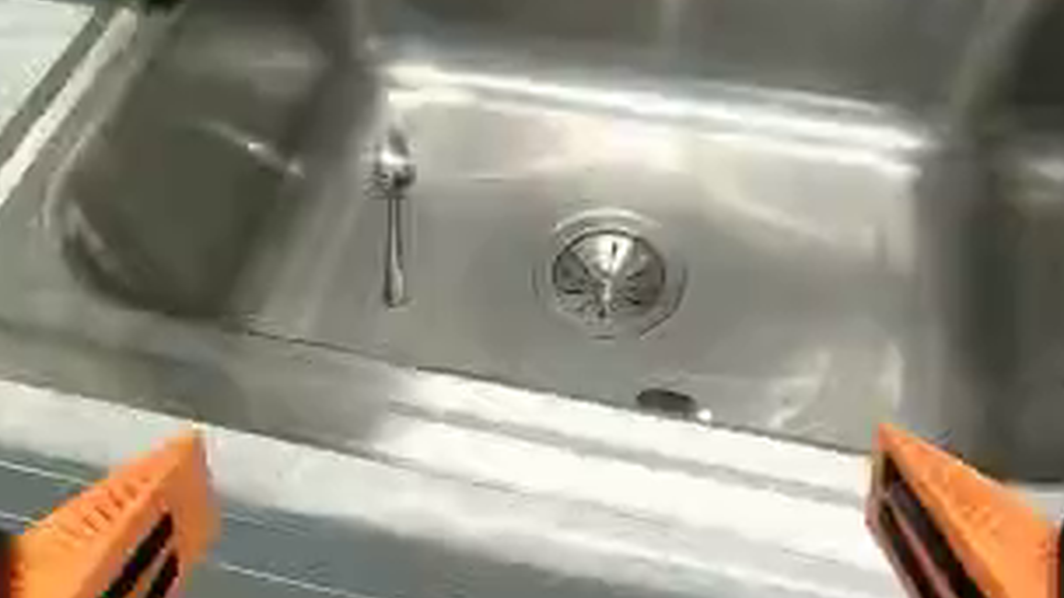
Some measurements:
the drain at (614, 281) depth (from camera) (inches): 25
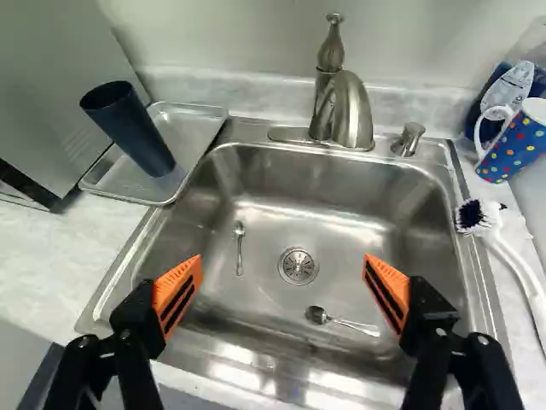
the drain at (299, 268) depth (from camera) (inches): 22
